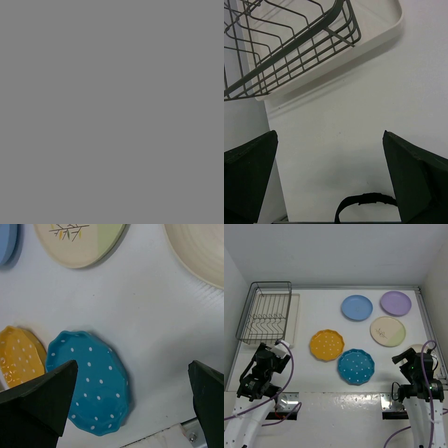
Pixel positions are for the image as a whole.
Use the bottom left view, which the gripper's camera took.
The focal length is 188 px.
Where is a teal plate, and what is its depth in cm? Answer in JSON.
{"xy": [92, 385], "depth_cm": 33.4}
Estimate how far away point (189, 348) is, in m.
0.236
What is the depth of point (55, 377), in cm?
10.7
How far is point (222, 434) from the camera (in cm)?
9.3
